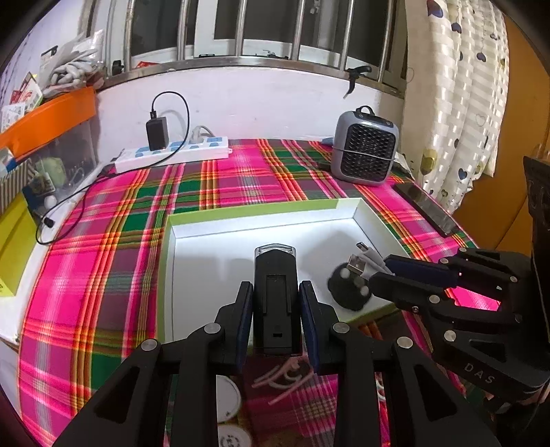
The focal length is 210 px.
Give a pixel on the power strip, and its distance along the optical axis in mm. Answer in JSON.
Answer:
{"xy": [197, 152], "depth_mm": 381}

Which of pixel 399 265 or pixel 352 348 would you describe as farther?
pixel 399 265

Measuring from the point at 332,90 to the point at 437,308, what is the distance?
0.573 m

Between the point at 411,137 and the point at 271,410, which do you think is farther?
the point at 411,137

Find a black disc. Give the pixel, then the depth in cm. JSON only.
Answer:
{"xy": [347, 289], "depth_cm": 18.0}

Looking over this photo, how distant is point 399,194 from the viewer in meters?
0.373

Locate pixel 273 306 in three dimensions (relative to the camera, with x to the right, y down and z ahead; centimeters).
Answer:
(-0.1, 3.8, 10.6)

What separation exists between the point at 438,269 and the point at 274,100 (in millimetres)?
511

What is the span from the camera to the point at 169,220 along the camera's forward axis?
208 millimetres

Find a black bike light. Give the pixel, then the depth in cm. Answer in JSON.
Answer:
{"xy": [276, 295], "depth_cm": 11.0}

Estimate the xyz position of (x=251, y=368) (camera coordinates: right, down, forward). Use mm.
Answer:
(-18, 105, 140)

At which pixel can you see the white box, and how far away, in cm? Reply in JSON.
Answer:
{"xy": [261, 223], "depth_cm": 25.0}

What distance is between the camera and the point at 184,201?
28.7 centimetres

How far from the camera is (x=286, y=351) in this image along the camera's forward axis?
92mm

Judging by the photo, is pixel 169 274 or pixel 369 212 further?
pixel 369 212

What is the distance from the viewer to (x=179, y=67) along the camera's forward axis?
34.1 centimetres

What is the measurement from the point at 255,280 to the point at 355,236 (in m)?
0.187

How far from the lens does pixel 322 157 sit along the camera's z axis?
1.498 ft

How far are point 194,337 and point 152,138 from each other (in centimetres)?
42.7

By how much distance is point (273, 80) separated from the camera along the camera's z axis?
1.378ft

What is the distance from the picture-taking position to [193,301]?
0.176 m

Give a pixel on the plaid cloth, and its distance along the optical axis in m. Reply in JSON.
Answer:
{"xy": [113, 220], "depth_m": 0.243}
